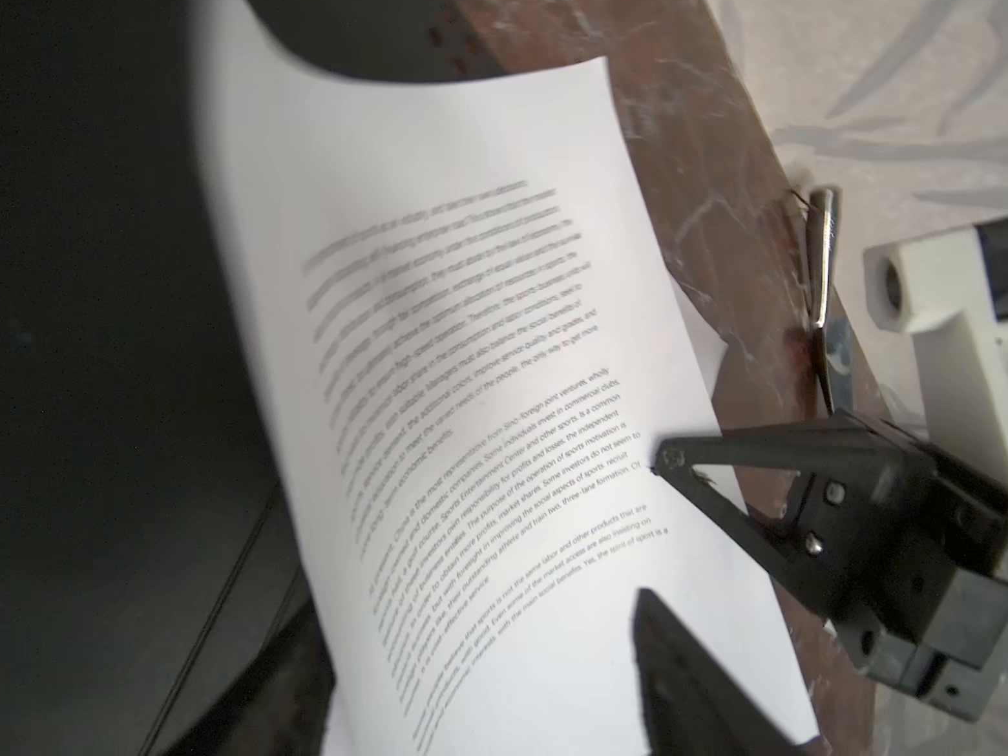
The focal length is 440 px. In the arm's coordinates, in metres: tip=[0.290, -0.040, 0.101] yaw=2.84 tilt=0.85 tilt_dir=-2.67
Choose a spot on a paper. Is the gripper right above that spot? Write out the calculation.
Paper: at (470, 366)
Spot straight below the gripper: (332, 532)
Error right in the picture ~ 0.056 m
Error up in the picture ~ 0.059 m
Picture right, in the arm's axes = (cos(yaw), sin(yaw)) = (cos(2.84), sin(2.84)) = (-0.955, 0.297)
Picture up, in the arm's axes = (-sin(yaw), cos(yaw)) = (-0.297, -0.955)
Move = error right * picture right + error up * picture up = 0.056 * (-0.955, 0.297) + 0.059 * (-0.297, -0.955) = (-0.071, -0.040) m
Goal = tip + move = (0.290, -0.040) + (-0.071, -0.040) = (0.219, -0.080) m
Distance to move = sqrt((-0.071)**2 + (-0.040)**2) = 0.081 m
Lined up (within 0.02 m)? 0.081 >= 0.02, so no
